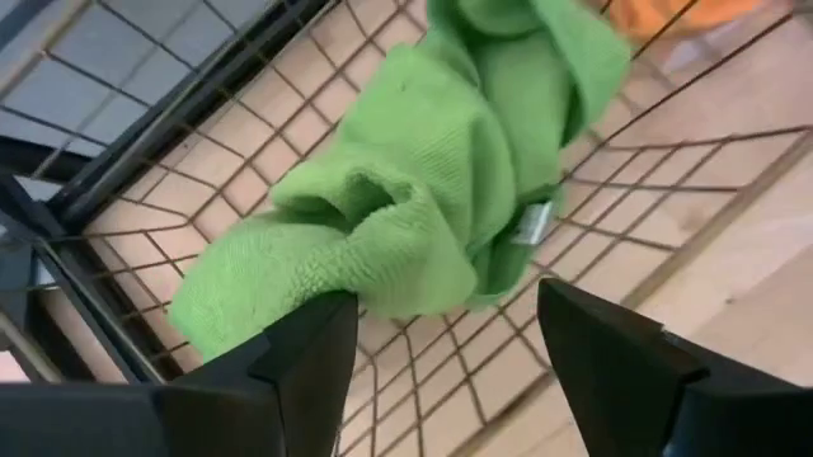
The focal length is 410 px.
For the next grasp on the orange towel at (695, 20), shift left or shift right?
a: right
b: left
a
How much up or down, in gripper terms, separates the jaws' aim from the orange towel at (695, 20)?
a: down 3.5 inches
b: up 3.5 inches
b
